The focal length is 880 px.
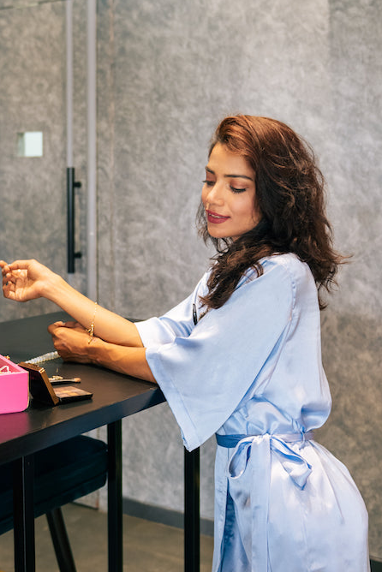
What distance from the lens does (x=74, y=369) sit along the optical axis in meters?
2.01

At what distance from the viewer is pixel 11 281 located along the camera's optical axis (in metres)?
2.12

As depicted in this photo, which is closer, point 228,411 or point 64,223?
point 228,411

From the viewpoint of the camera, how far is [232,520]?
179cm

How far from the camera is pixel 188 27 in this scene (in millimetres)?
3643

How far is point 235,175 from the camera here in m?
1.84

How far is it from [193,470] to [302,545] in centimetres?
62

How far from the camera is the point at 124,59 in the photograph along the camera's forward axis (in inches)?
150

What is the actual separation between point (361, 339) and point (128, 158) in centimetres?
129

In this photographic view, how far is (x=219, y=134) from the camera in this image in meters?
1.90

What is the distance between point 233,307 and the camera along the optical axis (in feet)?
5.73

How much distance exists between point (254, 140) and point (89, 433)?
2.60m

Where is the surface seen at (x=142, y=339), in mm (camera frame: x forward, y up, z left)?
(2025, -123, 111)

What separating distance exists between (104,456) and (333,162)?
5.20 ft

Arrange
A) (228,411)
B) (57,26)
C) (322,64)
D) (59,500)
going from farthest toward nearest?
(57,26) → (322,64) → (59,500) → (228,411)

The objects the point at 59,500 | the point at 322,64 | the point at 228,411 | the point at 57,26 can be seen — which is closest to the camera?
the point at 228,411

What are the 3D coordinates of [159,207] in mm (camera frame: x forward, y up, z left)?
(3794, 335, 135)

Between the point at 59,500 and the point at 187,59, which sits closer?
the point at 59,500

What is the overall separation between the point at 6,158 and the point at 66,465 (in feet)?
7.66

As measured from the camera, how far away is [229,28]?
3544 millimetres

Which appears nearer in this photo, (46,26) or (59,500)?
(59,500)

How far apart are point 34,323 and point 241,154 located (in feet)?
3.32

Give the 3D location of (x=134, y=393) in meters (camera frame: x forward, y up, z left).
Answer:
(1.80, -0.22, 0.12)
